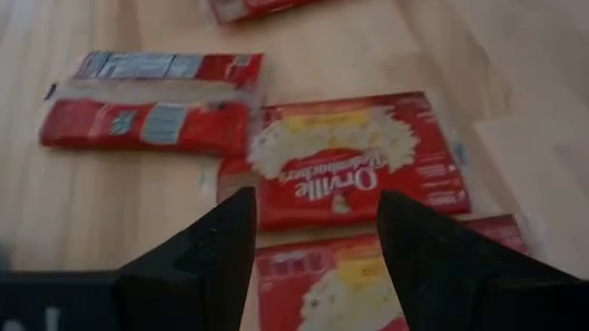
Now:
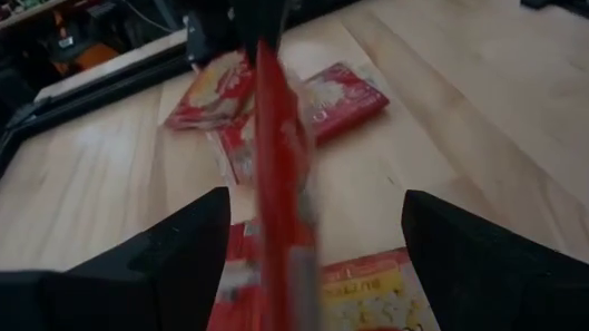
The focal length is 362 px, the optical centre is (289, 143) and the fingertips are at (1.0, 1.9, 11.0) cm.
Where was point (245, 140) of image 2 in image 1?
out of view
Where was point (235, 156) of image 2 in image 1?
out of view
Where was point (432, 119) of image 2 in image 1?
[407, 2]
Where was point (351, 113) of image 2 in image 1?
out of view
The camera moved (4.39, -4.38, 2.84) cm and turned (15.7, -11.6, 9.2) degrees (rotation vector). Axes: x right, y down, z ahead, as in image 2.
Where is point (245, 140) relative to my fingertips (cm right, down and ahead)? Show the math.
In image 1: out of view, so can't triangulate
Estimated depth ≈ 36.3 cm
Right of the camera = (x - centre x) * depth / focal length = (245 - 289) * 36.3 / 362 = -4.4 cm
Down from the camera = (y - centre y) * depth / focal length = (140 - 143) * 36.3 / 362 = -0.3 cm
From the fingertips = (right, down, depth) - fingertips = (-4.4, -0.3, 36.3) - (1.0, 1.9, 11.0) = (-5.4, -2.2, 25.3) cm
Would the fingertips close on that exact spot? no
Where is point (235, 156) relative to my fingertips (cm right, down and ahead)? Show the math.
In image 1: out of view, so can't triangulate
Estimated depth ≈ 35.2 cm
Right of the camera = (x - centre x) * depth / focal length = (235 - 289) * 35.2 / 362 = -5.3 cm
Down from the camera = (y - centre y) * depth / focal length = (156 - 143) * 35.2 / 362 = 1.3 cm
From the fingertips = (right, down, depth) - fingertips = (-5.3, 1.3, 35.2) - (1.0, 1.9, 11.0) = (-6.3, -0.6, 24.2) cm
Would the fingertips close on that exact spot? no
